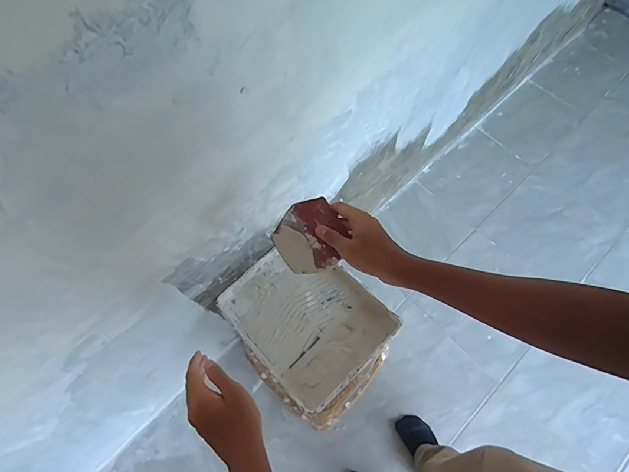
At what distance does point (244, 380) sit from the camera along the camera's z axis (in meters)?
1.246

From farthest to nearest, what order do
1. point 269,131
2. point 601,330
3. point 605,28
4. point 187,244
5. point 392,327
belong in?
point 605,28 > point 392,327 > point 187,244 > point 269,131 > point 601,330

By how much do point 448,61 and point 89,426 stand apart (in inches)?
47.10

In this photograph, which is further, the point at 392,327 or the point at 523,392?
the point at 523,392

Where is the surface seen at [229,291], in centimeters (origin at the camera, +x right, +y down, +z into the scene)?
(-20.5, 13.5, 89.7)

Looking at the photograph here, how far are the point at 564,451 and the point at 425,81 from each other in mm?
1174

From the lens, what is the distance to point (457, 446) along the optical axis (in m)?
1.138

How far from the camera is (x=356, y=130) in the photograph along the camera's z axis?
0.784 metres

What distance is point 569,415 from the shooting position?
115.2 centimetres

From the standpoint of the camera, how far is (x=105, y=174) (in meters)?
0.397

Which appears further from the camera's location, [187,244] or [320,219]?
[187,244]

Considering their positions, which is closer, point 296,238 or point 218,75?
point 218,75

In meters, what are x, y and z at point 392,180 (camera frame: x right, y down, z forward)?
(0.272, -0.196, 1.298)

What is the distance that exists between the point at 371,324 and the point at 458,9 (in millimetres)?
670

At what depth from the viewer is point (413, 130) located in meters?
1.077

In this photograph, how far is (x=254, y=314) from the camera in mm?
874

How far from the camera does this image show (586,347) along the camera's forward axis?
35.7cm

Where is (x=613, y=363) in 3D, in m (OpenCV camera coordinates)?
(0.277, 0.118, 0.344)

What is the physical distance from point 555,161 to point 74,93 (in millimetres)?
1678

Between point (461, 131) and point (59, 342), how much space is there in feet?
4.801

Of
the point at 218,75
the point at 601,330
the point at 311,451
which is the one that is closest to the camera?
the point at 601,330

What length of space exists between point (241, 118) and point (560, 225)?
1389mm

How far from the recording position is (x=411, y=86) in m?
0.837
